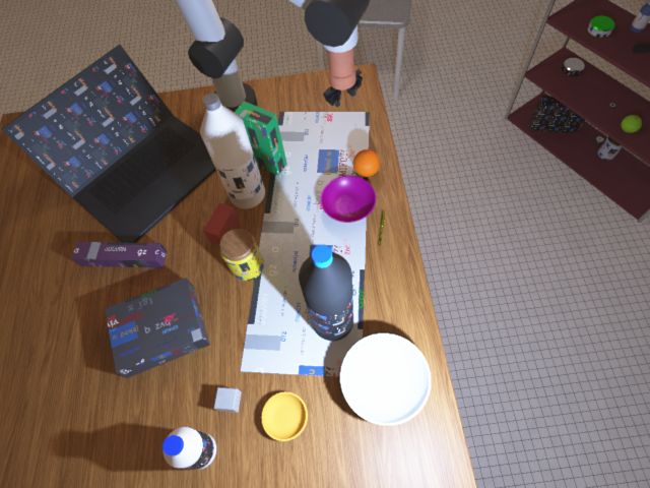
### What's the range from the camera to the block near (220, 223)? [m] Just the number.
1.02

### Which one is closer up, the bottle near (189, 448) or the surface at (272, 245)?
bottle near (189, 448)

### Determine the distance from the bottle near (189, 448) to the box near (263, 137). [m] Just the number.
0.64

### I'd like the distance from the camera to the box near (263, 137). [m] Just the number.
1.02

